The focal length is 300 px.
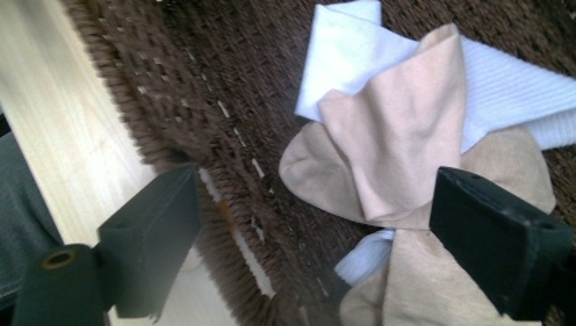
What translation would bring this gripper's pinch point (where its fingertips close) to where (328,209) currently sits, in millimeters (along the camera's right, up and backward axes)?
(20, -27, -95)

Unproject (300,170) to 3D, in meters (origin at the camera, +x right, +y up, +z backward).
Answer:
(0.009, -0.006, -0.209)

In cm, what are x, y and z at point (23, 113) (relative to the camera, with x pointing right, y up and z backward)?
(-23.3, 4.4, -25.9)

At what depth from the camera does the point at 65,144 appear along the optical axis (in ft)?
0.825

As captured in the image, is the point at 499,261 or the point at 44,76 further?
the point at 44,76

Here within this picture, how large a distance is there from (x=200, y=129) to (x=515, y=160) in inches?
7.20

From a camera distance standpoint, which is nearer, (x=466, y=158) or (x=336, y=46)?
(x=466, y=158)

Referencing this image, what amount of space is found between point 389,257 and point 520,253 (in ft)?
0.456

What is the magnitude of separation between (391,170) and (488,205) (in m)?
0.100

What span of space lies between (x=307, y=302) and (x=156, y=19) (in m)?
0.208

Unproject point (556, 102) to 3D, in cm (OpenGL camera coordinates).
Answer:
(15.7, 3.5, -17.1)

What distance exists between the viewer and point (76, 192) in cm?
24.7

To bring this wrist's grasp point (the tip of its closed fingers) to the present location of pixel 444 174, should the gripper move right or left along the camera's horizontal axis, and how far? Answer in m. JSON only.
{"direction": "right", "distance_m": 0.039}

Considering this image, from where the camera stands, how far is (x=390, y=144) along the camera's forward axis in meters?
0.168

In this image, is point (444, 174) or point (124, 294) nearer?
point (124, 294)

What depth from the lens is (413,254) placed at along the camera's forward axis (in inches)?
7.33

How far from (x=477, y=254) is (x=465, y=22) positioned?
0.196 metres

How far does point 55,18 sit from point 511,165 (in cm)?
37.2

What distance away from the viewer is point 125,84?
0.402ft

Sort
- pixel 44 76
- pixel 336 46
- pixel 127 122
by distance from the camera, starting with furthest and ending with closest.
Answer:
pixel 44 76
pixel 336 46
pixel 127 122

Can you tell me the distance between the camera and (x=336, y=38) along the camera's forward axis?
0.682ft

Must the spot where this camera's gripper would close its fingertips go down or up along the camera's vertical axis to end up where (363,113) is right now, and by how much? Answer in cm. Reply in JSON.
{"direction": "up", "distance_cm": 3.7}

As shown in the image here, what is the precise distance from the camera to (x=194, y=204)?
0.093 m

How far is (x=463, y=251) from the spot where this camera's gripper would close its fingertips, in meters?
0.054

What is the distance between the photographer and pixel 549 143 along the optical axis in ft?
0.617

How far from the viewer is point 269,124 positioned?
8.77 inches

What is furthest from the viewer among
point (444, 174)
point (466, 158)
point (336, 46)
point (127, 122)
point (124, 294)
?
point (336, 46)
